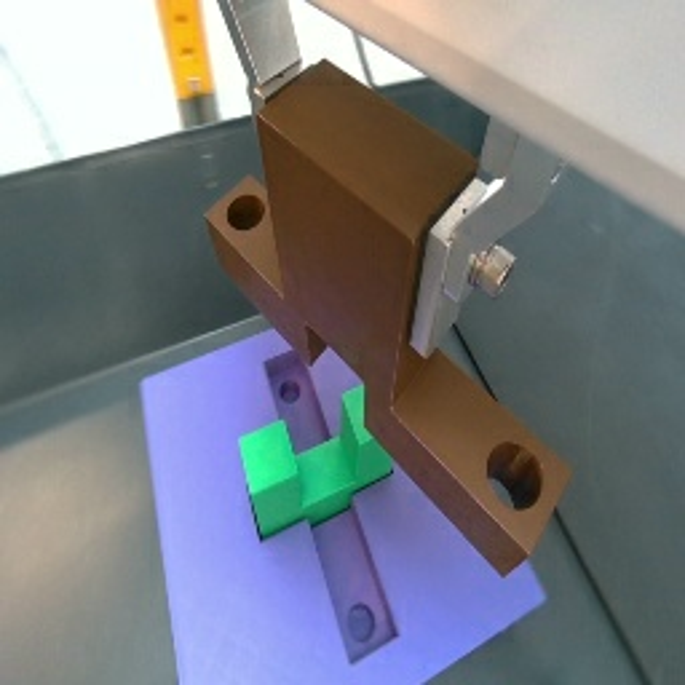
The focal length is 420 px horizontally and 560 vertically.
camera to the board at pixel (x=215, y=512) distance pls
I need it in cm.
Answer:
29.4 cm
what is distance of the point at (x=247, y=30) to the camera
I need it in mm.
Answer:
122 mm
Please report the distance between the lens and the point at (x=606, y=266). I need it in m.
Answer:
0.348 m
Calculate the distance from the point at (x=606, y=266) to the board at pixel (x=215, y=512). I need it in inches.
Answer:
13.6 in
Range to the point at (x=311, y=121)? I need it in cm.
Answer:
12.2 cm
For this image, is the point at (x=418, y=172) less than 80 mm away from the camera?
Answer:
No
